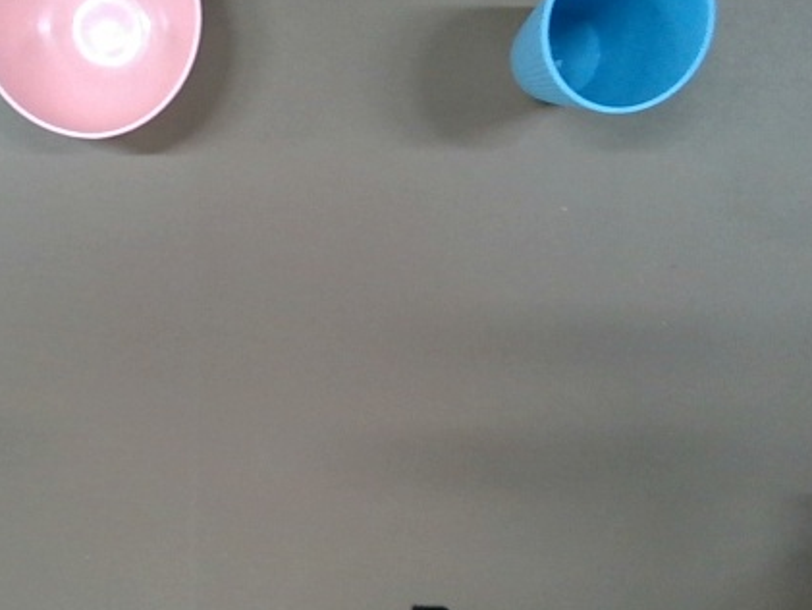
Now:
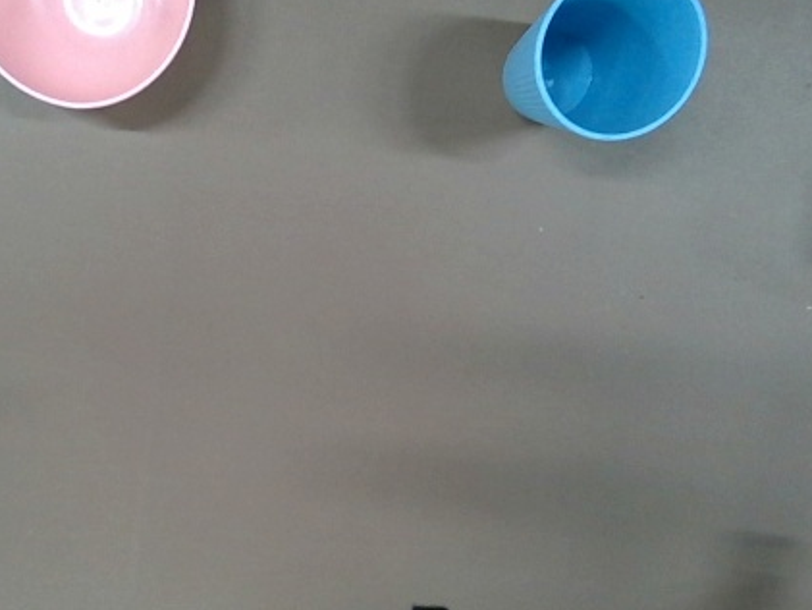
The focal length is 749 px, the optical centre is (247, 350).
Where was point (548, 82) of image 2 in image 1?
[557, 62]
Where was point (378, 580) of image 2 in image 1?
[436, 574]
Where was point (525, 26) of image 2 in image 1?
[528, 9]
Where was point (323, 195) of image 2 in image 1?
[343, 198]
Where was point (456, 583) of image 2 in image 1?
[513, 569]
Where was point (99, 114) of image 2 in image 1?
[117, 142]
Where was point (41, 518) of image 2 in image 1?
[96, 541]
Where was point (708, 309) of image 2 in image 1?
[744, 272]
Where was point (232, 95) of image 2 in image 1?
[245, 109]
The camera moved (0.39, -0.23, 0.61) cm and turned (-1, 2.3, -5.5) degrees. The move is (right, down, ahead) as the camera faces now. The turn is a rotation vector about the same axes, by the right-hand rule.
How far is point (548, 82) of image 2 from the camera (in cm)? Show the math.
In image 1: (557, 62)
Lens distortion: small
Corrected for the turn = (557, 62) rotated by (1, -2.3, 5.5) degrees = (551, 81)
Disparity in x = 551 - 548 = 3 px, too small to triangulate
Depth: about 46.6 cm
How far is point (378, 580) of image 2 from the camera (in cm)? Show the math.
In image 1: (436, 574)
Lens distortion: small
Corrected for the turn = (436, 574) rotated by (1, -2.3, 5.5) degrees = (382, 573)
Disparity in y = 573 - 580 = -7 px, too small to triangulate
Depth: about 55.8 cm
